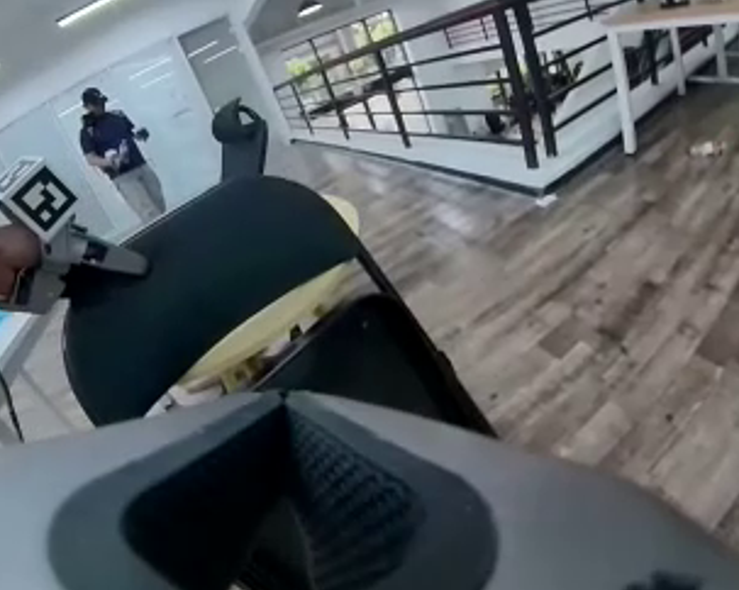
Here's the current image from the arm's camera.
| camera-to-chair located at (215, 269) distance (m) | 0.486 |
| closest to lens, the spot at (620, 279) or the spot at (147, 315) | spot at (147, 315) |
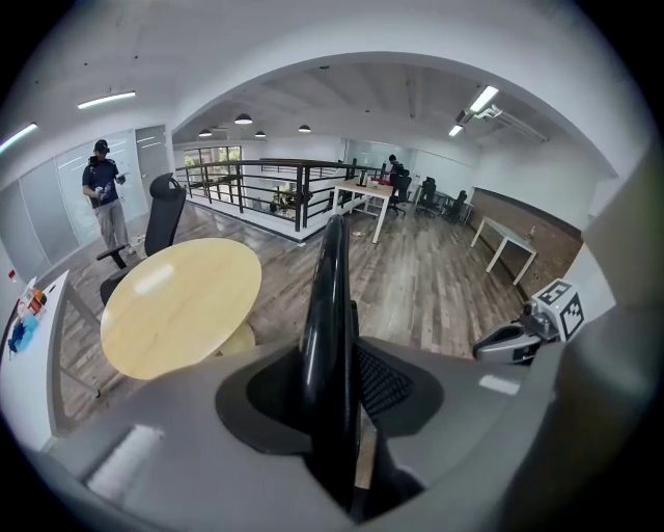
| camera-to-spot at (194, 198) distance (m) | 3.207 |
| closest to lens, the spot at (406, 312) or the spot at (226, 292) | spot at (226, 292) |
